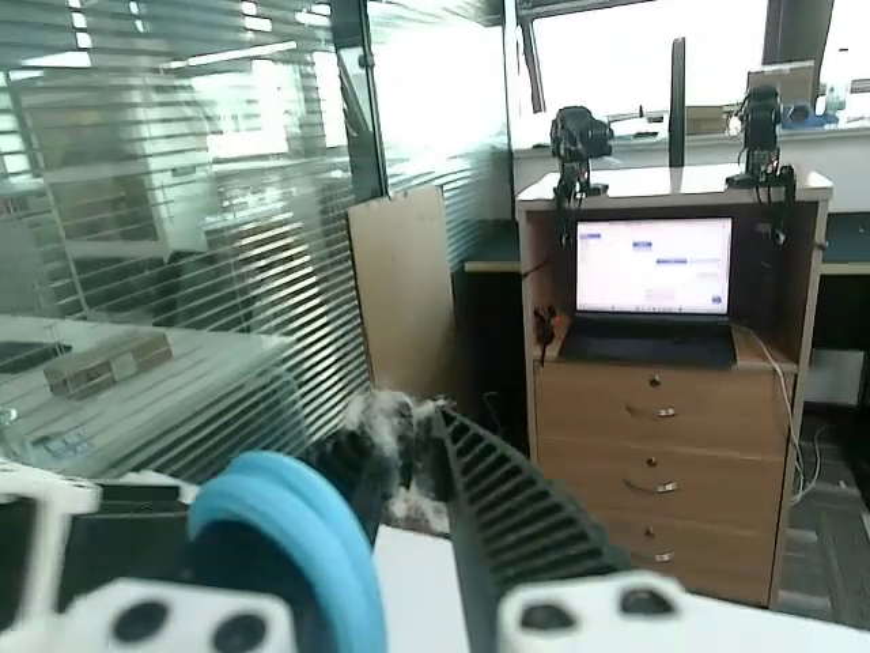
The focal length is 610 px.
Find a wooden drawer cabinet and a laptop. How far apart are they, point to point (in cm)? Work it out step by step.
Wooden drawer cabinet: pixel (653, 450), depth ~ 130.4 cm
Laptop: pixel (653, 279), depth ~ 139.4 cm
Gap in the image plane ~ 37.3 cm
Depth gap = 139.4 - 130.4 = 9.0 cm
Total distance = sqrt(gap in the image plane**2 + depth gap**2) = sqrt(37.3**2 + 9.0**2) = 38.4 cm
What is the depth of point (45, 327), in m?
0.752
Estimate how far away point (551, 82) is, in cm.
228.4
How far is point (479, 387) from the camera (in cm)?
189.2
